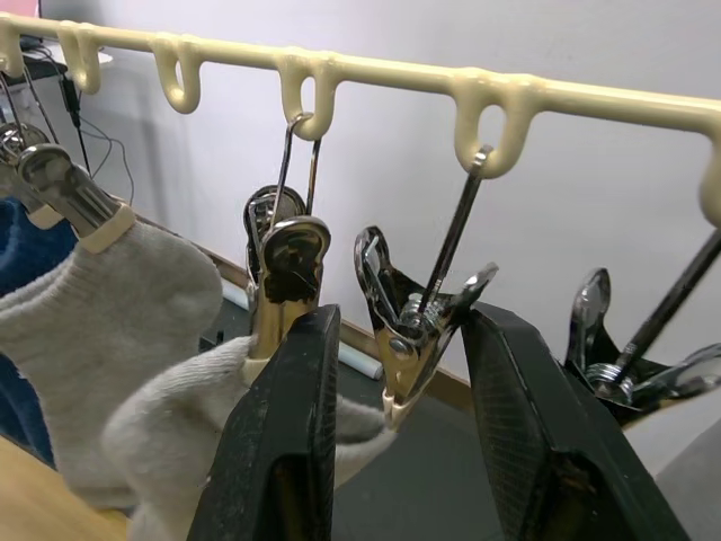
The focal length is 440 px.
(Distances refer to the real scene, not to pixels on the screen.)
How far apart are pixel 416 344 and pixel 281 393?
0.042 m

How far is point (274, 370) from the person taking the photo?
0.074 metres

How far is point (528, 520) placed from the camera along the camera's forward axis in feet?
0.216

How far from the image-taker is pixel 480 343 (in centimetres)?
9.0

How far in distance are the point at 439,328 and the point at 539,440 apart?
39 millimetres

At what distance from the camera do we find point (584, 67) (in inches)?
25.57

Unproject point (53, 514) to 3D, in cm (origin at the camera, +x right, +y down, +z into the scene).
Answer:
(-17.3, 13.9, 24.5)

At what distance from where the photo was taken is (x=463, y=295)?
3.88 inches

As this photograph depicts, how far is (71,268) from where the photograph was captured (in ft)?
0.507

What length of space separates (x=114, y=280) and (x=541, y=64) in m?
0.714

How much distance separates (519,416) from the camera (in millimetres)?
68

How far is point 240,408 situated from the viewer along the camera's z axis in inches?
2.70

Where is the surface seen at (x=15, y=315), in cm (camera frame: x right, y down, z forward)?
(-12.1, 1.6, 15.2)

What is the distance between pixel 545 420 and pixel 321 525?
0.037 m

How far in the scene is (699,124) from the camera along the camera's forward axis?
0.080 m

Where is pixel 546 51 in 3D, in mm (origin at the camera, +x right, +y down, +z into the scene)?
(291, -336, 664)
